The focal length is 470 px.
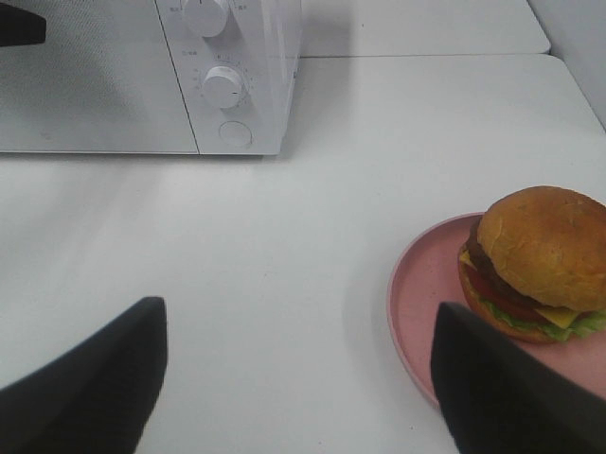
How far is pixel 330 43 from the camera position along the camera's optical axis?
71.6 cm

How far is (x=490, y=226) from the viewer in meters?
0.349

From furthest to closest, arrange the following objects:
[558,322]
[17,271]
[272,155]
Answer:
[272,155] > [17,271] > [558,322]

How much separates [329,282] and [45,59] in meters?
0.336

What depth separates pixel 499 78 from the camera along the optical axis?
24.27 inches

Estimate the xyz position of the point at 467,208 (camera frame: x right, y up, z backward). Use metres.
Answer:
(0.161, 0.002, -0.468)

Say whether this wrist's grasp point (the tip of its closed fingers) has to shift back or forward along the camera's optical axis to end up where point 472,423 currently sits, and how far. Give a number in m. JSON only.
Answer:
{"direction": "back", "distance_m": 0.021}

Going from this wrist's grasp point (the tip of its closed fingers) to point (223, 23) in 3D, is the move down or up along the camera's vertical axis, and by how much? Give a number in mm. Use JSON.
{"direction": "up", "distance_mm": 190}

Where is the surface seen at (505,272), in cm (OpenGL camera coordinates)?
(14.1, -4.4, -33.4)

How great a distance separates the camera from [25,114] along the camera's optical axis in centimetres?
49.8

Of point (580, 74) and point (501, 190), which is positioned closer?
point (501, 190)

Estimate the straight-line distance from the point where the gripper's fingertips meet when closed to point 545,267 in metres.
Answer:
0.250

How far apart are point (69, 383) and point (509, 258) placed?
31.1cm

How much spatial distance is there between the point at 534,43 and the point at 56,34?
59.9cm

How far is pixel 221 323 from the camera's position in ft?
1.309

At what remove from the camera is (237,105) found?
1.587ft

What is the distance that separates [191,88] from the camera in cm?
46.9

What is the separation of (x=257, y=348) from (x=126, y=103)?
28.2 cm

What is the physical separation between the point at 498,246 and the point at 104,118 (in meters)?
0.402

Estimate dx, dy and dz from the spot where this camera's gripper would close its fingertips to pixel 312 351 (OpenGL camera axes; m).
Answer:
(0.007, -0.081, -0.257)

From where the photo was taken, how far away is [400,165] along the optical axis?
0.519 m

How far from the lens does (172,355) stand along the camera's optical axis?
383mm

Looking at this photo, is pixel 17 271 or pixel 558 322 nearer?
pixel 558 322

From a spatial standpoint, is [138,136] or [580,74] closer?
[138,136]

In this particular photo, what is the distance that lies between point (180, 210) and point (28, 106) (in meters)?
0.186

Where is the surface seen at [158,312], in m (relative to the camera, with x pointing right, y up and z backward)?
(-0.033, -0.024, -0.110)

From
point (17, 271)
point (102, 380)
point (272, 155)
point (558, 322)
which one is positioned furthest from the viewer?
point (272, 155)
